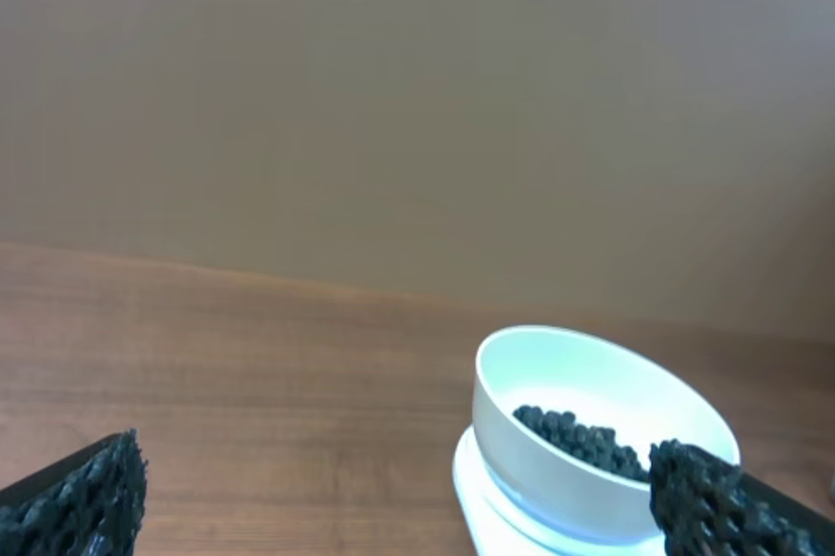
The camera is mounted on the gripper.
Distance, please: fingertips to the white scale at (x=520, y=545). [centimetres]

The fingertips are 27.1cm from the white scale.

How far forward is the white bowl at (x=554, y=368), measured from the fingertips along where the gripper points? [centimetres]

About 28.2cm along the axis.

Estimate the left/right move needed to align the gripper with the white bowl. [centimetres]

11.2cm right, roughly.

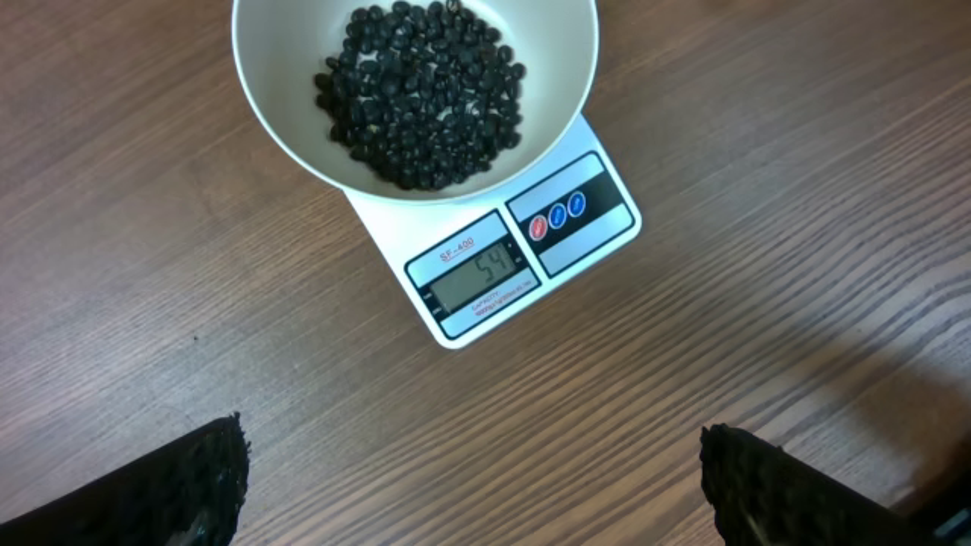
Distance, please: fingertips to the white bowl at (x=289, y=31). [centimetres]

The fingertips are 24.8cm from the white bowl.

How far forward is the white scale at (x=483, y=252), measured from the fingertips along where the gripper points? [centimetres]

About 20.8cm along the axis.

